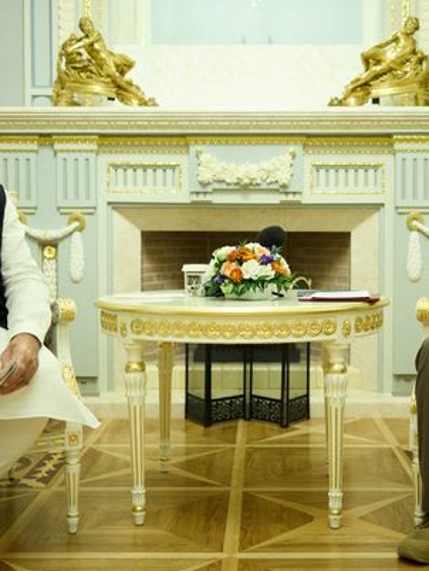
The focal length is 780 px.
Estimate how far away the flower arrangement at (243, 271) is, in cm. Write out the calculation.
Endpoints: (204, 280), (295, 279)
Real size ≈ 30.9 cm
Size in the image = √((295 - 204)² + (280 - 279)²) = 91 px
Distance = focal length · real size / size in the image = 780 · 30.9 / 91 = 264.9 cm
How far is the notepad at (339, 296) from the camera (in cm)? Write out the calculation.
Endpoints: (298, 295), (378, 296)
Real size ≈ 26.3 cm
Size in the image = √((378 - 298)² + (296 - 295)²) = 80 px
Distance = focal length · real size / size in the image = 780 · 26.3 / 80 = 256.4 cm
